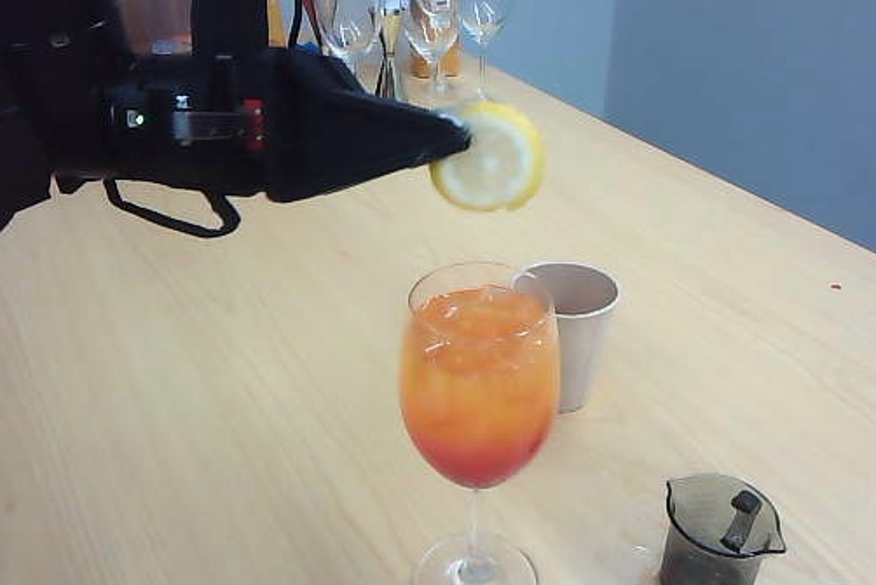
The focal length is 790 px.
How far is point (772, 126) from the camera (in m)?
1.932
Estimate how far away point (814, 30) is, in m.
1.748
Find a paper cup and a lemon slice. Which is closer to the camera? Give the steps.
Paper cup: at (583, 294), depth ≈ 58.6 cm
Lemon slice: at (498, 173), depth ≈ 33.2 cm
Depths: 33.2 < 58.6
Answer: lemon slice
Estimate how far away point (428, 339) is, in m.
0.345
